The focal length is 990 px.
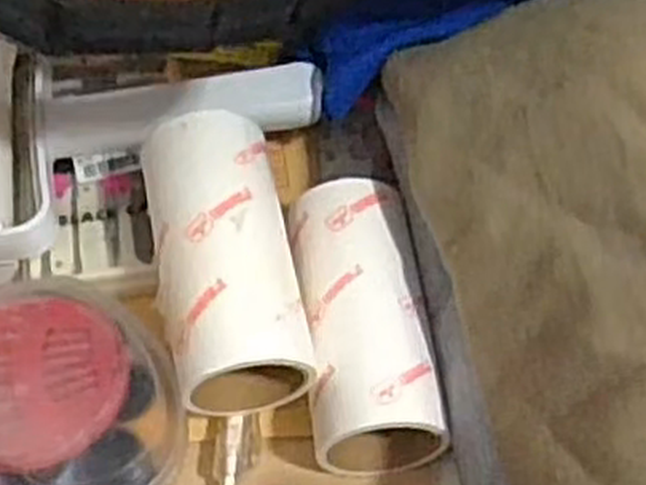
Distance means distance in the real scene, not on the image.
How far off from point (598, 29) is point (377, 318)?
12.6 cm

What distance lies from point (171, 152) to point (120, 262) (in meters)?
0.053

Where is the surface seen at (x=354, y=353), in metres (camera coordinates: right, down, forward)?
(0.011, 0.037, 0.334)

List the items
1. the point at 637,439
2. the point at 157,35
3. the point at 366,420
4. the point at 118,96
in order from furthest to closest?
1. the point at 118,96
2. the point at 366,420
3. the point at 157,35
4. the point at 637,439

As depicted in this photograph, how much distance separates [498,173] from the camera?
330 mm

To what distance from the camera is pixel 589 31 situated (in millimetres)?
348

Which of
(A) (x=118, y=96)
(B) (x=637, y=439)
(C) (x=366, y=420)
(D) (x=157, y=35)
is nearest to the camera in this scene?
(B) (x=637, y=439)

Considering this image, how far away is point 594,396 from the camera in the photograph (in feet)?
0.910

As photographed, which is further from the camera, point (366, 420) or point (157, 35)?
point (366, 420)

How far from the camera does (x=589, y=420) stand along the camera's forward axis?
0.275 m

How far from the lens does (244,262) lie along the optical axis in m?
0.330

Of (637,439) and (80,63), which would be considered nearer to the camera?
(637,439)

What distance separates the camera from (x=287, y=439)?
0.362m

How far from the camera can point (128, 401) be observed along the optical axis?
1.089ft

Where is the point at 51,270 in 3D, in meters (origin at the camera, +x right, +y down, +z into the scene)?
(-0.102, 0.011, 0.379)

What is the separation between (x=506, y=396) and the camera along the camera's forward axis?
308 millimetres

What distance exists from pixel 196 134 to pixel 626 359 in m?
0.167

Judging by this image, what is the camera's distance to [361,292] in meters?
0.346

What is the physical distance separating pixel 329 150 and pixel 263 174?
0.086 metres

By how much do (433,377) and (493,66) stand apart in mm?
113

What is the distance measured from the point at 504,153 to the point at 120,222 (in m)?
0.153

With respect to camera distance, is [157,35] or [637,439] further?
[157,35]

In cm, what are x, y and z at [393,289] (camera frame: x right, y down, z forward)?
(2.5, 1.7, 34.8)
